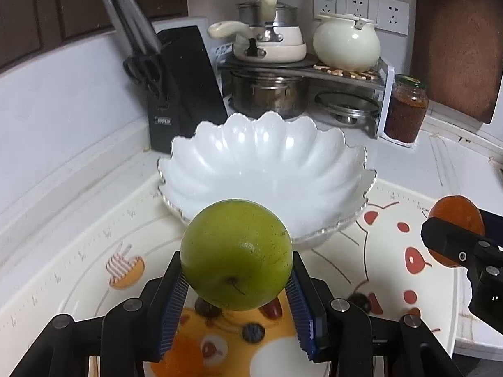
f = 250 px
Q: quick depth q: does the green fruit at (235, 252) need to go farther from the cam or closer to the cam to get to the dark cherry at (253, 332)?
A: farther
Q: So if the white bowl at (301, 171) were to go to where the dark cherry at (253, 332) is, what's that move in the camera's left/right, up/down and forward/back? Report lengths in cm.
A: left: 9.0, then down: 16.2, then back: 19.4
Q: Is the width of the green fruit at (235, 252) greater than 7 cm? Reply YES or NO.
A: NO
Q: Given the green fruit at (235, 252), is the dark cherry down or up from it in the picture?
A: down
